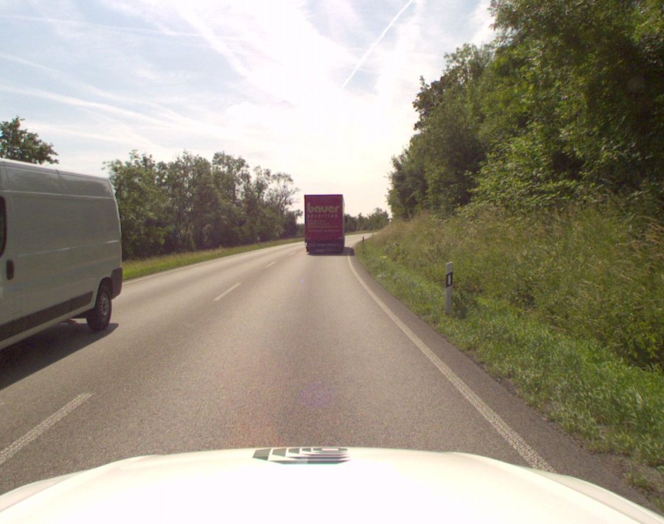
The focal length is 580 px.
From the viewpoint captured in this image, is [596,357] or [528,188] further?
[528,188]

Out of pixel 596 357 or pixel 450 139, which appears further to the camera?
pixel 450 139

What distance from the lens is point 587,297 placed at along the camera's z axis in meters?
8.10

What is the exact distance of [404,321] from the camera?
32.7ft

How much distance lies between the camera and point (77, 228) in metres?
8.11

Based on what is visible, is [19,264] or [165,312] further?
[165,312]

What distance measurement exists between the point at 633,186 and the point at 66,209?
37.1ft

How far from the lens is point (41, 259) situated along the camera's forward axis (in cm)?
644

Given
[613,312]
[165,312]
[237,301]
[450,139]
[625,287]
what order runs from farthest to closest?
[450,139] → [237,301] → [165,312] → [625,287] → [613,312]

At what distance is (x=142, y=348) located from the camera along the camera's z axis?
768 cm

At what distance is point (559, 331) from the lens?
8.72 m

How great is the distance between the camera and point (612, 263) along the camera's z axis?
28.0ft

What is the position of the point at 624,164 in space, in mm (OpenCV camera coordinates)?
(5964, -2024, 12364)

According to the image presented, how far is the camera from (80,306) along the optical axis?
8.18 meters

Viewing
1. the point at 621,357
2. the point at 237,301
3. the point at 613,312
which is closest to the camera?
the point at 621,357

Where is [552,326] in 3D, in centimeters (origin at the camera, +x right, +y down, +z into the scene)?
(324, 94, 901)

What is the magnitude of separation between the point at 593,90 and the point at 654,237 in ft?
19.4

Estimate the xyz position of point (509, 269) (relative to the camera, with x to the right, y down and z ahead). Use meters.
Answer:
(3.75, 0.14, 12.91)

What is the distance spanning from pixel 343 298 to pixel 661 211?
6553 mm

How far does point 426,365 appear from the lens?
664 centimetres

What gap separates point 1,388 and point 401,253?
22417 mm

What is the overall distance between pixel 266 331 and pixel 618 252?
5772 millimetres

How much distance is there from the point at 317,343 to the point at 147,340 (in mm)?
2484
